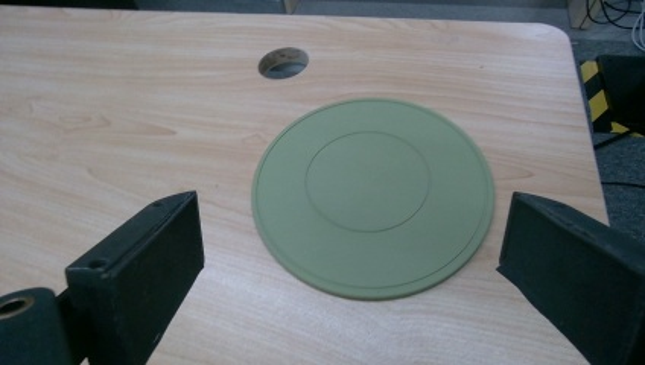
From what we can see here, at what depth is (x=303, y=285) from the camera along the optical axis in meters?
0.194

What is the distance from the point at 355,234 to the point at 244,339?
0.283 feet

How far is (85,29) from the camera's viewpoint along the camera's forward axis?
0.410m

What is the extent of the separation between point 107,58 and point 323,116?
0.274 m

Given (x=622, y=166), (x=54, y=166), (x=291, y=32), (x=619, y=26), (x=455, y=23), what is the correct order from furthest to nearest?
(x=619, y=26), (x=622, y=166), (x=291, y=32), (x=455, y=23), (x=54, y=166)

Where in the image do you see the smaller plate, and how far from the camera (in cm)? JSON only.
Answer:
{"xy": [373, 192], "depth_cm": 21.8}

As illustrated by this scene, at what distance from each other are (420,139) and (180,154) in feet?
0.618

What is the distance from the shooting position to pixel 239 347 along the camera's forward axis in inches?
7.03

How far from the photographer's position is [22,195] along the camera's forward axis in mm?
263

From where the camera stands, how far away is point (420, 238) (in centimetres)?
19.7

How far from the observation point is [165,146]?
10.78 inches

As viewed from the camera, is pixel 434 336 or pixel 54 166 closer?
pixel 434 336

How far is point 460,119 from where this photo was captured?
251 millimetres

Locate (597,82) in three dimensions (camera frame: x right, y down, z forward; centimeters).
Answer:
(88.9, -32.4, 105.5)

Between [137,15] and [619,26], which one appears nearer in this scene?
[137,15]

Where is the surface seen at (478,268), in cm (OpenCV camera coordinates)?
(8.9, 4.8, 18.7)

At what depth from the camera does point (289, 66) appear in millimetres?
345

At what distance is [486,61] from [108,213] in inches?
12.92
